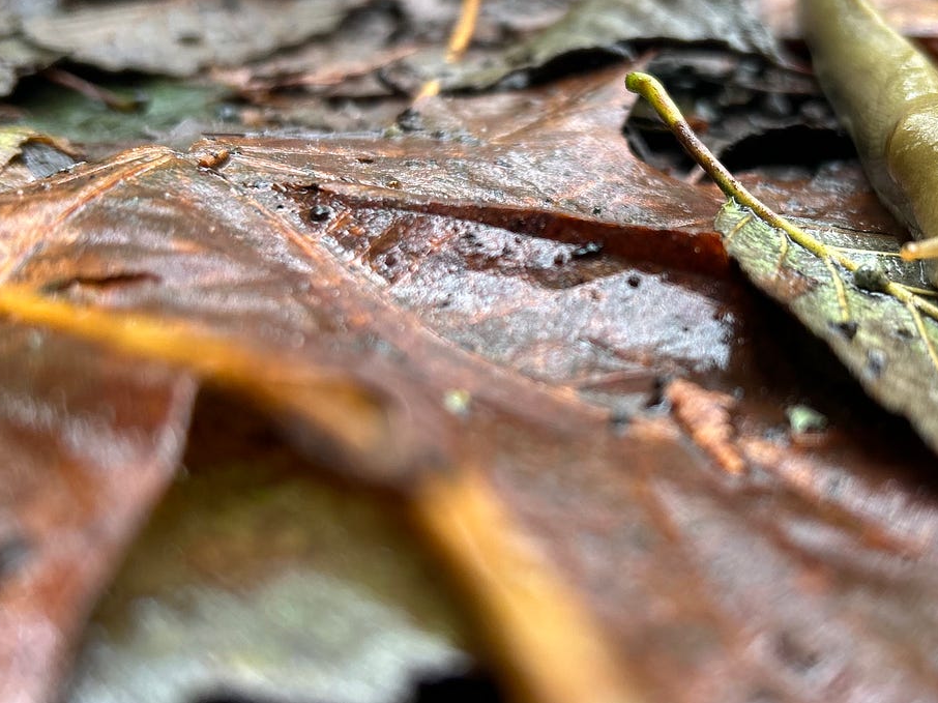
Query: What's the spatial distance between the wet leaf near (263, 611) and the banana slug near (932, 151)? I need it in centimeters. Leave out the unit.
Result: 10.6
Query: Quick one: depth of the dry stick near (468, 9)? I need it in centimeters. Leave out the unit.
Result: 24.1
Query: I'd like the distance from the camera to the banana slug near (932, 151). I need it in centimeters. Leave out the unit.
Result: 16.6
